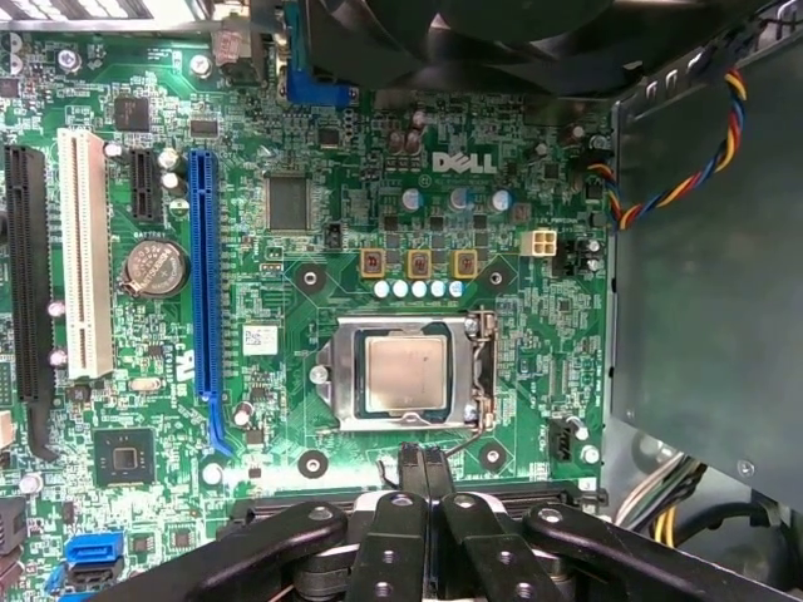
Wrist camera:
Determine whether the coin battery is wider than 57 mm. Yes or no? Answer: no
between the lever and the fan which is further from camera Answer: lever
